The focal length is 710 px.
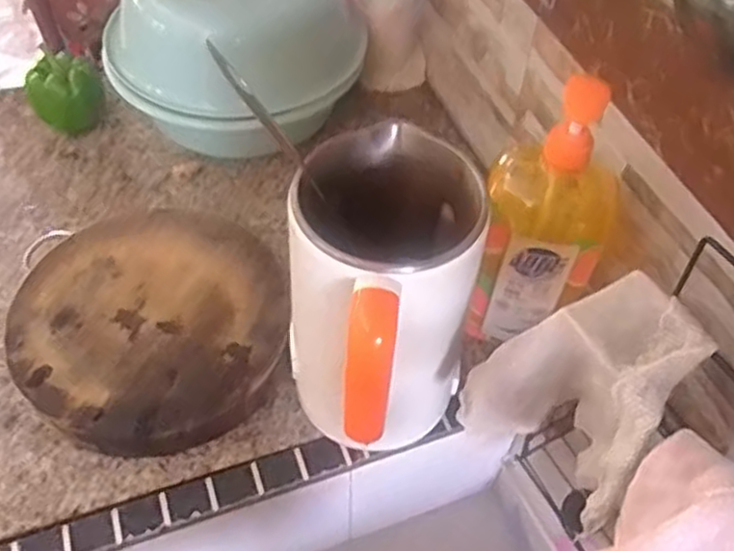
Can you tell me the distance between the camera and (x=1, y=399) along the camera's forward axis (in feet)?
2.212

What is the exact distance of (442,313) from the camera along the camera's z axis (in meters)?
0.506

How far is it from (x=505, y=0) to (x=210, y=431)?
1.697 ft

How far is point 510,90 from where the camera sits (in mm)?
775

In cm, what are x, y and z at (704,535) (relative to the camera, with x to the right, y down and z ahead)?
(16.3, 12.6, 34.6)

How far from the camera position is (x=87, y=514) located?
614mm

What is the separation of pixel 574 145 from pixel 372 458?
0.325m

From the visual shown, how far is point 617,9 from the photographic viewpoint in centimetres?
57.4

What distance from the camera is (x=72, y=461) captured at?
635mm

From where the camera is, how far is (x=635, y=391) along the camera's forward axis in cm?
38.7

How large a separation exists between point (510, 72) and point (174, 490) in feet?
1.754

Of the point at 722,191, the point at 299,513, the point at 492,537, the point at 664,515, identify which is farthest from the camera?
the point at 492,537

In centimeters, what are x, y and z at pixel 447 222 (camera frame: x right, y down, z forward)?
(6.3, -4.2, 55.7)

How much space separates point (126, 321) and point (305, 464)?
0.221 meters

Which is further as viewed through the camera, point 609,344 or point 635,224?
point 635,224

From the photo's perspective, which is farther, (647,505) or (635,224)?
(635,224)

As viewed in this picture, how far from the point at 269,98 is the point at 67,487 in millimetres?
472

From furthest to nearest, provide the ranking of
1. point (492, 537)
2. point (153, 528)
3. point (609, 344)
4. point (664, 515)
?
point (492, 537) > point (153, 528) > point (609, 344) > point (664, 515)

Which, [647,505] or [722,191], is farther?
[722,191]

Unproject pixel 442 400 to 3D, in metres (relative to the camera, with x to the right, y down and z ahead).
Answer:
(0.066, 0.109, 0.627)

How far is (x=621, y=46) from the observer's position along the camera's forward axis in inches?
22.92

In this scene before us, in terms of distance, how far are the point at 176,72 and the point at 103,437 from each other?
0.422 metres

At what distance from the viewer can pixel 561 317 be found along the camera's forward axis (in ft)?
1.407
